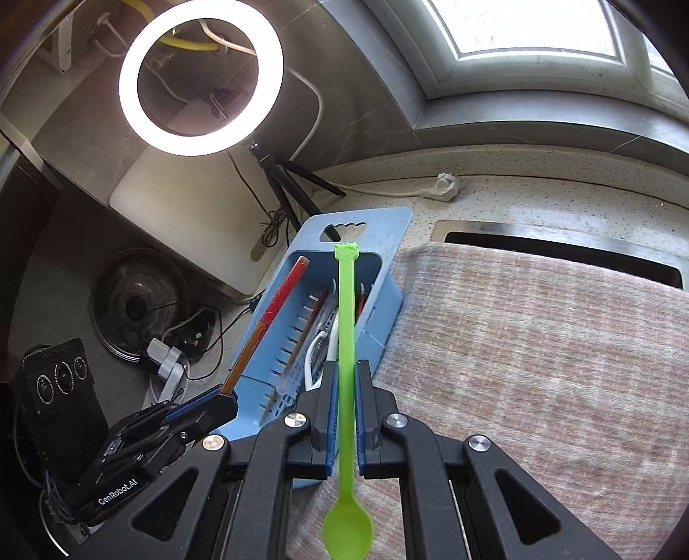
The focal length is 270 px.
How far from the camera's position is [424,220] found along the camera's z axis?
35.5cm

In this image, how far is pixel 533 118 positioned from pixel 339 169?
14.10 inches

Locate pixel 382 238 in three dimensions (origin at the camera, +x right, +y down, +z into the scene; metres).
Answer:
(0.036, -0.061, 0.263)

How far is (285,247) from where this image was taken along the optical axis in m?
0.527

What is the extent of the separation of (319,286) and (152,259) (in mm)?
495

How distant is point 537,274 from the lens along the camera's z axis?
201 millimetres

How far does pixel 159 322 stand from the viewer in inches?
22.13

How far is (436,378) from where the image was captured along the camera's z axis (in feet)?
0.723

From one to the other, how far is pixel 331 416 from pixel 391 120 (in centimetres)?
39.7

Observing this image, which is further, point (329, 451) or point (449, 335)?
point (449, 335)

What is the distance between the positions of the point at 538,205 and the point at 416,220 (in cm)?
17.7

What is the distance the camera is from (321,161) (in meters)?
0.484

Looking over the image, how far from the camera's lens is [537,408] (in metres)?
0.158

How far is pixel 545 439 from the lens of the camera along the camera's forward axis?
0.141 m

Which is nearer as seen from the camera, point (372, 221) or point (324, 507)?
point (324, 507)

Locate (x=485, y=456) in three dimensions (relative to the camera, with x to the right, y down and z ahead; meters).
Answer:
(0.039, 0.044, 0.057)

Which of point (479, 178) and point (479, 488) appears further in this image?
point (479, 178)

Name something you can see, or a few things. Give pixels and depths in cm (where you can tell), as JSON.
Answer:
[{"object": "ring light", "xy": [200, 84]}, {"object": "grey mat", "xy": [538, 366], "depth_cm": 17.2}, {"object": "green spoon", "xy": [346, 327], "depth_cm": 12.2}, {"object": "cloth", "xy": [538, 344], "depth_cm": 17.9}]
